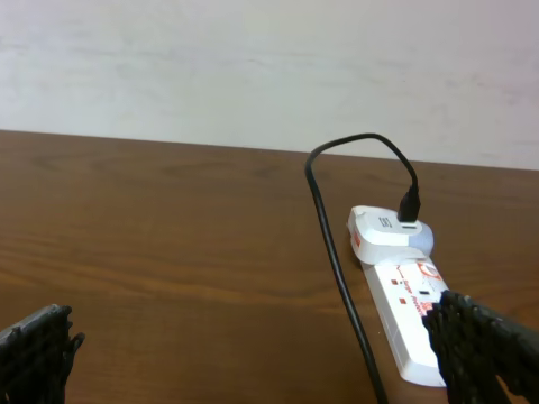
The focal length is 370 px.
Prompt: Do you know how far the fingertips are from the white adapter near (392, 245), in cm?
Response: 27.2 cm

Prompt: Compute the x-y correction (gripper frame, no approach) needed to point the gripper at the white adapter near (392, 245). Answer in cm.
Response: right 13.6 cm, down 10.2 cm

